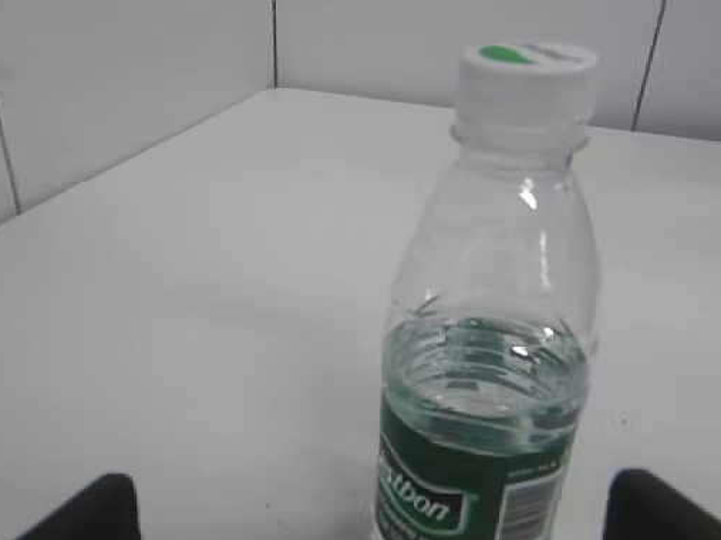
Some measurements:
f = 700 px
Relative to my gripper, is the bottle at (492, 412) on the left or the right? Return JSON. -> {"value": "right"}
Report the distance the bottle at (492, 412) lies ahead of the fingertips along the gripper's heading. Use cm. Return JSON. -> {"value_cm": 8.9}
